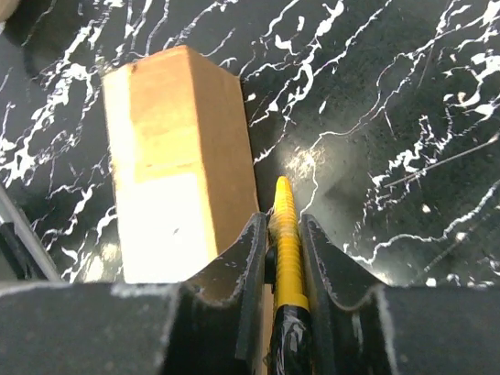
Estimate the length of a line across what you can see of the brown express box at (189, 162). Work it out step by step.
Physical size ~ 9.9 cm
Endpoints: (111, 171), (252, 155)
Apparent size = sqrt((252 - 111)**2 + (171 - 155)**2) = 142 px
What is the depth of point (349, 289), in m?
0.07
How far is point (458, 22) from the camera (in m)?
0.24
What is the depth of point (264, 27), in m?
0.29
